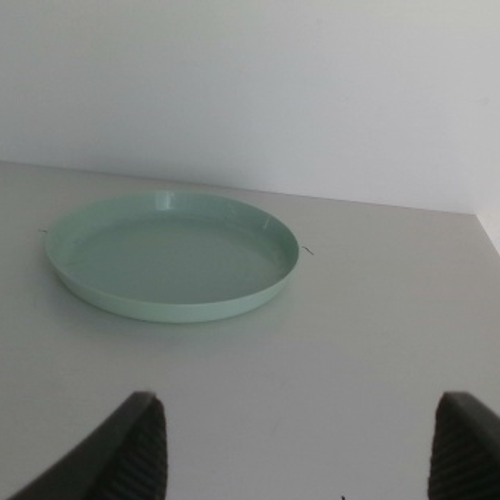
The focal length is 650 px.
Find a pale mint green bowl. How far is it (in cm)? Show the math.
Location: (168, 255)
Opposite edges: (48, 257), (297, 257)
Size in the image = 297 - 48 = 249 px
Real size ≈ 17.9 cm
Depth = focal length × real size / size in the image = 650 × 17.9 / 249 = 46.7 cm
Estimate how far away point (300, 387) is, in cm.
38.0
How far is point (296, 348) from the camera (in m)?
0.413
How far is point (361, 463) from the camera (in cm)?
33.0
